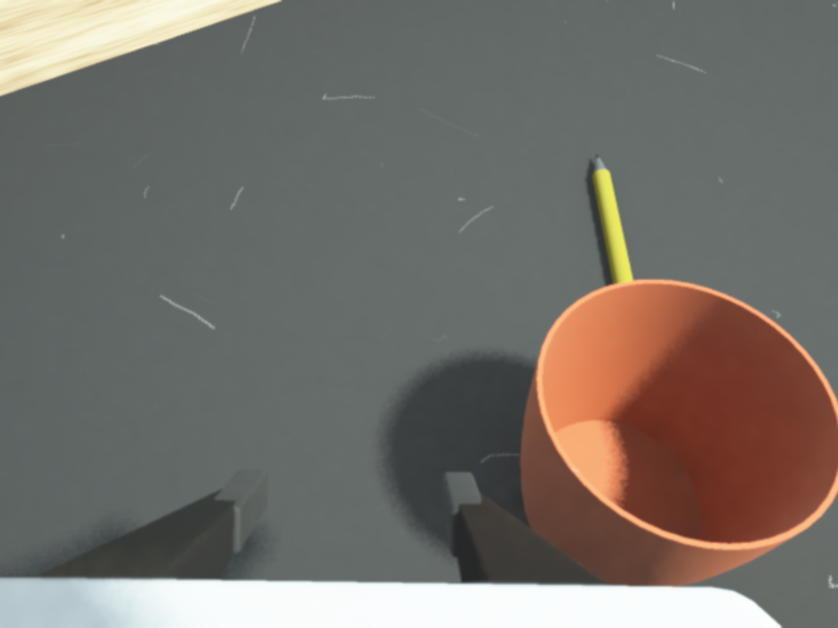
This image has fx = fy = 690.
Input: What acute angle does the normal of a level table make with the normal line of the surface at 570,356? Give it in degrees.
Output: About 85 degrees
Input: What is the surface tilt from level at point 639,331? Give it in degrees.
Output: About 85 degrees
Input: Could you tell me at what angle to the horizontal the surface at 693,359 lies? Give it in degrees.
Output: About 85 degrees
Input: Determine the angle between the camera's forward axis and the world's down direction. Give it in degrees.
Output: About 36 degrees
